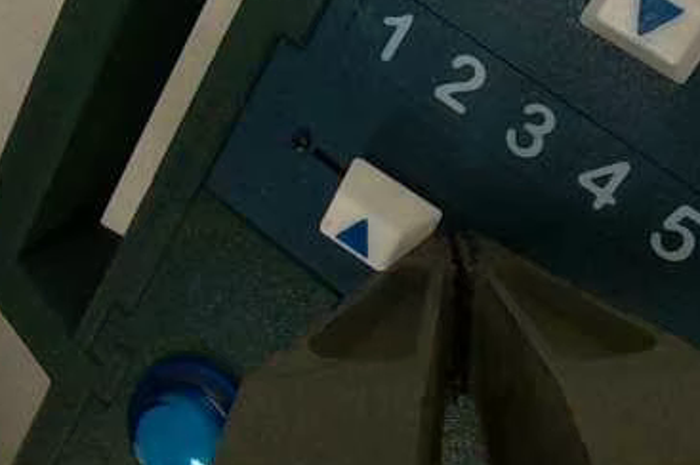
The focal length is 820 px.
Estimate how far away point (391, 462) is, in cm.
7.1
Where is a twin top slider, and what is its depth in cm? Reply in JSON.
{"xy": [657, 12], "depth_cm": 11.4}
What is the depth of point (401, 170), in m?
0.149
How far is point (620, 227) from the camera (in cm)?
13.6
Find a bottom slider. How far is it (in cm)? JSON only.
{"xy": [382, 214], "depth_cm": 14.2}
